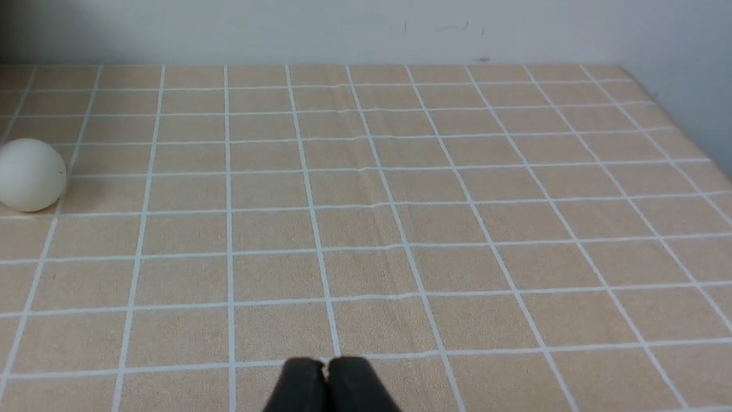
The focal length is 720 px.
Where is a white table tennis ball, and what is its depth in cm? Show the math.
Location: (26, 163)
Endpoints: (0, 148), (54, 202)
Size in the image = √((54 − 0)² + (202 − 148)²) = 76 px
Actual size ≈ 4.0 cm
Depth = focal length × actual size ÷ size in the image = 720 × 4.0 ÷ 76 = 37.9 cm
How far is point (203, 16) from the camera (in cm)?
54.9
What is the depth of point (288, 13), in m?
0.548
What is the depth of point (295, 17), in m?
0.550
